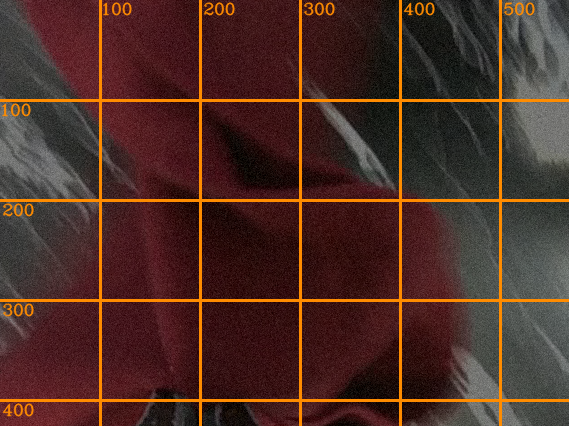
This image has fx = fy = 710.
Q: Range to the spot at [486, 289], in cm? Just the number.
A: 40.6
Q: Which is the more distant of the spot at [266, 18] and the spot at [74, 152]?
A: spot at [74, 152]
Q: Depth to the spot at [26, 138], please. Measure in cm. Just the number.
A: 45.9
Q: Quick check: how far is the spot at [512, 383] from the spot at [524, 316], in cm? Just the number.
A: 4.2
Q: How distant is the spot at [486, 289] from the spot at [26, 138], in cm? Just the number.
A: 30.2
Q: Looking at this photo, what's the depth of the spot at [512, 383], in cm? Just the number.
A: 41.6
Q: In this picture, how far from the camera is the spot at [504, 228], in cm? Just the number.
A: 39.6
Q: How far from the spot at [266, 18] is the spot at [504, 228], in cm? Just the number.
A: 16.9
